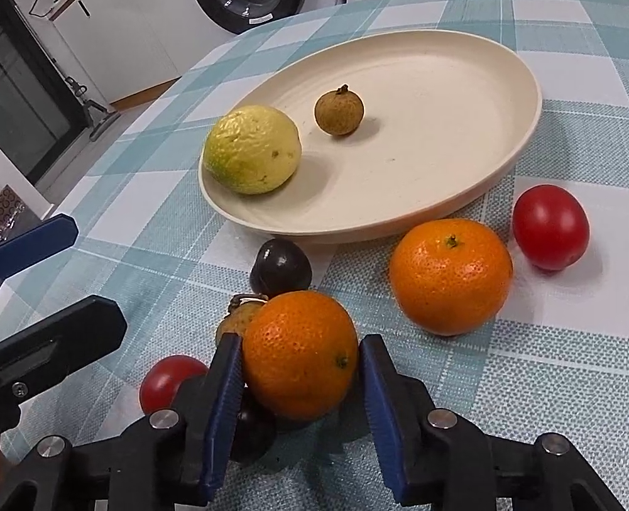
Which is closer: point (x=403, y=388), point (x=447, y=119)?
(A) point (x=447, y=119)
(B) point (x=403, y=388)
B
What's the camera depth reading for point (x=606, y=271)?
(A) 5 centimetres
(B) 1 centimetre
(C) 3 centimetres
(D) 12 centimetres
D
Estimate depth: point (x=396, y=1).
(A) 59 centimetres
(B) 38 centimetres
(C) 90 centimetres
B
Camera distance of point (x=420, y=79)?
(A) 3 centimetres
(B) 11 centimetres
(C) 23 centimetres
(D) 5 centimetres
C
